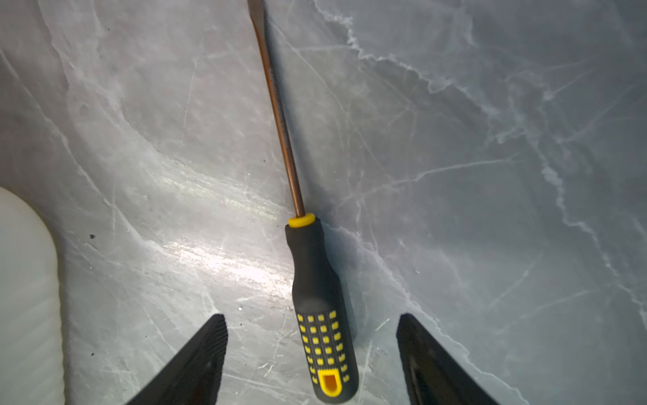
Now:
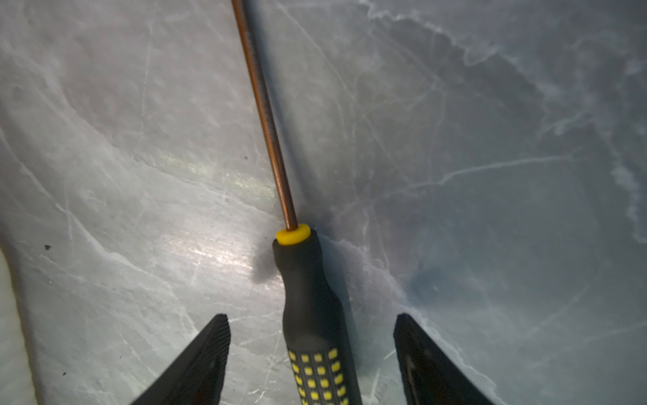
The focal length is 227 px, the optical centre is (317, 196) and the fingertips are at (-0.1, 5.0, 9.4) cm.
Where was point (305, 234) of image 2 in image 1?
[311, 219]
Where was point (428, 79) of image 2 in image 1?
[403, 103]
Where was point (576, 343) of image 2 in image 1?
[529, 312]
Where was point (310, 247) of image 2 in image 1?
[315, 229]
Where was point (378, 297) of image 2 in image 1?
[370, 275]
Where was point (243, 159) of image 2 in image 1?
[262, 162]
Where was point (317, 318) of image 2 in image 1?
[320, 285]
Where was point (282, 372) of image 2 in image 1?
[289, 345]
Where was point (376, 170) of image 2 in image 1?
[366, 171]
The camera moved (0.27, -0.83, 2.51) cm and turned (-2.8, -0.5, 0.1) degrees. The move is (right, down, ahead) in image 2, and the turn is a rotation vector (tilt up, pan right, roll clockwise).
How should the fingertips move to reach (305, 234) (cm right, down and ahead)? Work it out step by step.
Match in image 1: (311, 219)
Lens distortion: small
Without the rotation = (311, 219) rotated by (2.8, 0.5, -0.1) degrees = (313, 208)
Disparity in y = 208 − 234 = -26 px
Pixels from centre = 208 − 196 = 12 px
Depth = (focal length × move down − pixels from centre × move ahead) / disparity = (227 × (-0.83) − 12 × 2.51) / (-26) = (-188.41 − 30.12) / (-26) = -218.53 / (-26) = 8.4 cm
Right of the camera = (x − centre x) × depth / focal length = (305 − 317) × 8.4 / 227 = -0.4 cm
Down from the camera = (y − centre y) × depth / focal length = (234 − 196) × 8.4 / 227 = 1.4 cm
Offset = (right, down, depth) − fingertips = (-0.4, 1.4, 8.4) − (-0.1, 5.0, 9.4) = (-0.3, -3.6, -1.0) cm
Would the fingertips close on that exact spot? no
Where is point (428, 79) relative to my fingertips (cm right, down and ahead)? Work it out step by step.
Match in image 1: (403, 103)
Lens distortion: small
Without the rotation = (403, 103) rotated by (2.8, 0.5, -0.1) degrees = (407, 89)
Disparity in x = 407 − 428 = -21 px
Pixels from centre = 407 − 317 = 90 px
Depth = (focal length × move right − pixels from centre × move ahead) / disparity = (227 × 0.27 − 90 × 2.51) / (-21) = (61.29 − 225.9) / (-21) = -164.61 / (-21) = 7.8 cm
Right of the camera ≈ 3.8 cm
Down from the camera ≈ -3.8 cm
Offset = (right, down, depth) − fingertips = (3.8, -3.8, 7.8) − (-0.1, 5.0, 9.4) = (3.9, -8.8, -1.6) cm
Would the fingertips close on that exact spot? no
